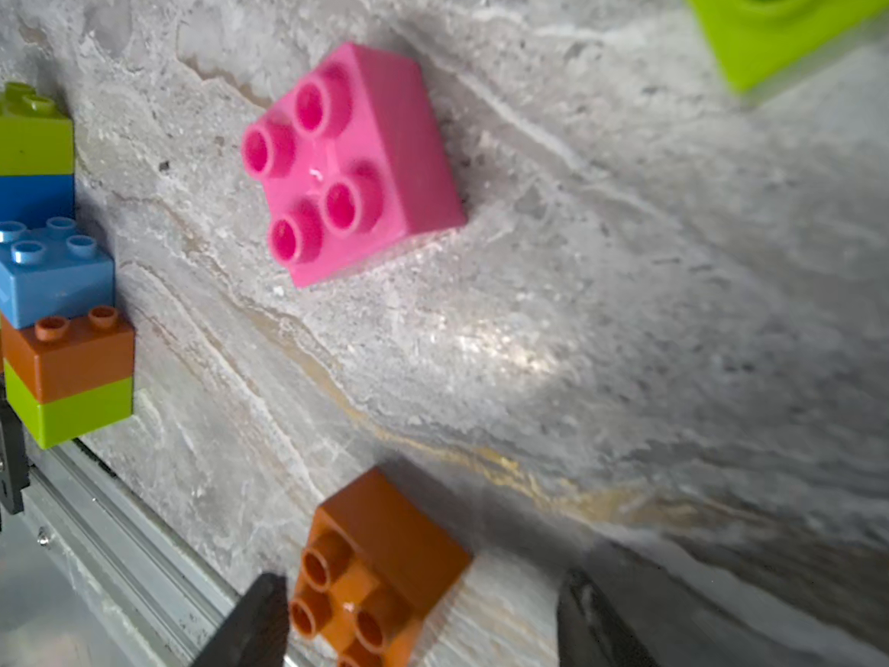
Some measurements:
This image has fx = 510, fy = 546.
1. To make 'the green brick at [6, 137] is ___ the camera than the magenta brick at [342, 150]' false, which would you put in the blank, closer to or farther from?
Closer to
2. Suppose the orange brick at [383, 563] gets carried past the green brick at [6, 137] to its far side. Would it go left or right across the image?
Left
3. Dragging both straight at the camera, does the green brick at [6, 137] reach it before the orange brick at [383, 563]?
No
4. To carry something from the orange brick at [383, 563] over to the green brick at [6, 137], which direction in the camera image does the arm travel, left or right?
Left
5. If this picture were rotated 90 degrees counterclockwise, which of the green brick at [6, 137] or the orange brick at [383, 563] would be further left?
The green brick
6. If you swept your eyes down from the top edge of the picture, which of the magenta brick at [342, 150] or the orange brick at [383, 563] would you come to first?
The magenta brick
